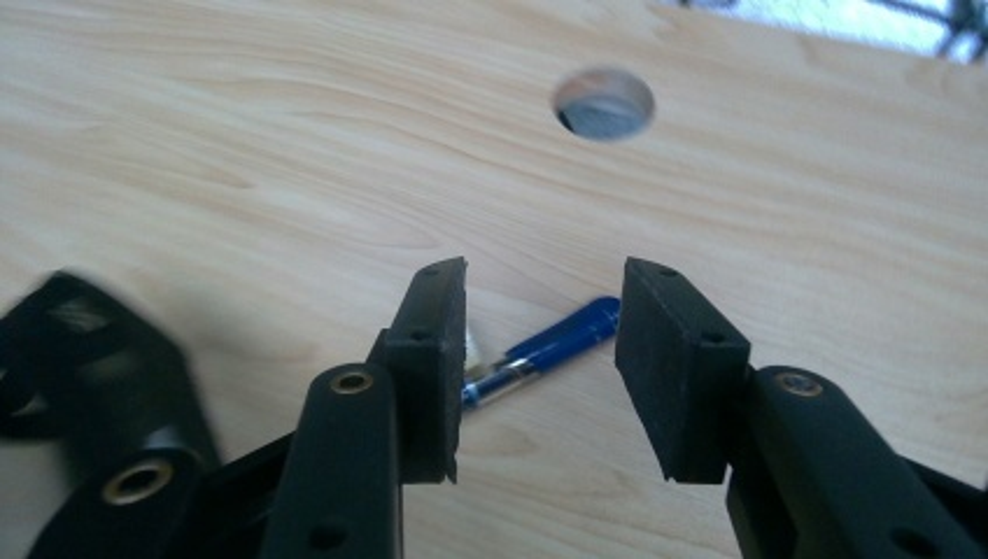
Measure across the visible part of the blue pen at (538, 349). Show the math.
Physical size ≈ 1.4 cm
Edges: (531, 336), (549, 368)
Apparent size = √((549 - 531)² + (368 - 336)²) = 37 px
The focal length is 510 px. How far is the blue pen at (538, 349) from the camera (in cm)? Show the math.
Depth = focal length · physical size / apparent size = 510 · 1.4 / 37 = 19.3 cm
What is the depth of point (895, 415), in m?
0.175
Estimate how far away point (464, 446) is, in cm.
17.9
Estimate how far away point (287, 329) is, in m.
0.204
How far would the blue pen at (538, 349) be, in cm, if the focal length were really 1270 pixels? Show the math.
Depth = focal length · physical size / apparent size = 1270 · 1.4 / 37 = 48.1 cm
